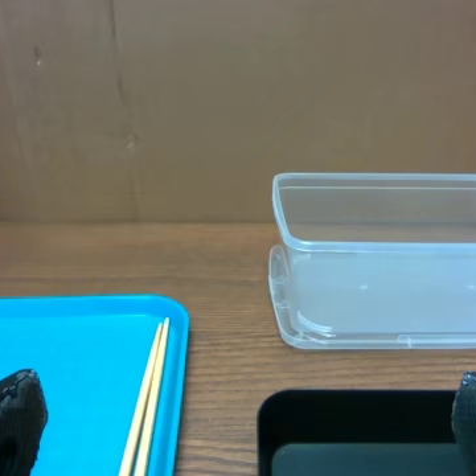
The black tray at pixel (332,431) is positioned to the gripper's right.
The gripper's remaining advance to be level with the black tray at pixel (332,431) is 14 centimeters.
